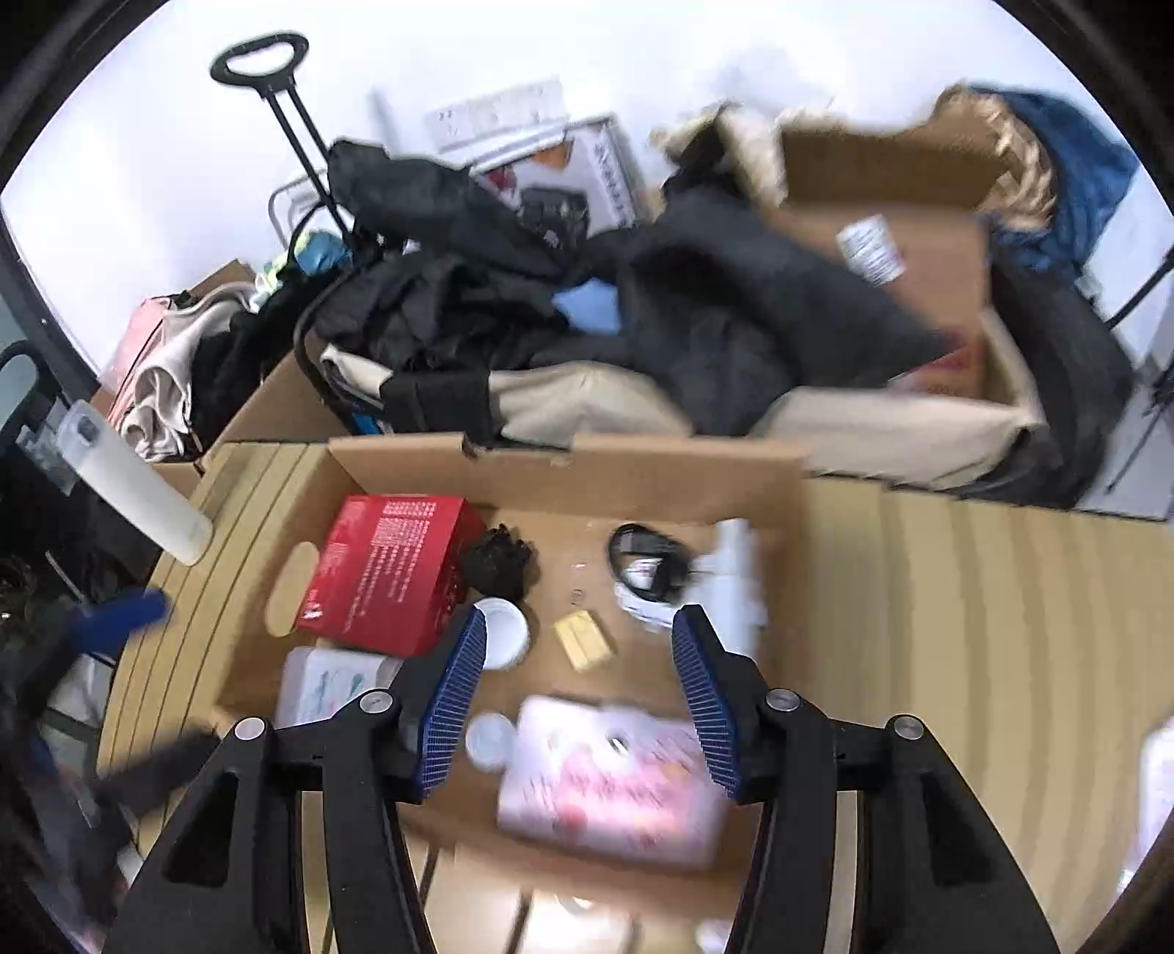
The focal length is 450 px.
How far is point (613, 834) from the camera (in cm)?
16.1
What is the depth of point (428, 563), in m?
0.244
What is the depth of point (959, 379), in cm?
30.2
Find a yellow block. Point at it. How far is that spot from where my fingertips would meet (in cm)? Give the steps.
Where the fingertips would meet: at (582, 622), depth: about 12.9 cm
Yellow block: at (584, 639), depth: about 23.4 cm
Ahead = object depth - fingertip depth = 23.4 - 12.9 = 10.5 cm
Right of the fingertips: about 0.2 cm
Down from the fingertips: about 3.9 cm
Distance = sqrt(ahead^2 + right^2 + down^2) = sqrt(10.5^2 + 0.2^2 + 3.9^2) = 11.2 cm
